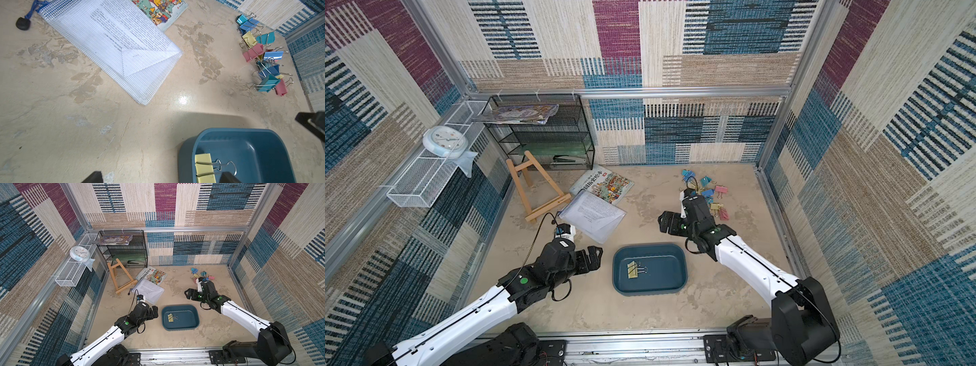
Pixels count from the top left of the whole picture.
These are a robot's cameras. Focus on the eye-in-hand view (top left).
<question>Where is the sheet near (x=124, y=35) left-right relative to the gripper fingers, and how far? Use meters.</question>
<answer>From here, 0.080 m left.</answer>
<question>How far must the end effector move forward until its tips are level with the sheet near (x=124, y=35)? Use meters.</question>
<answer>Around 0.224 m to go.</answer>
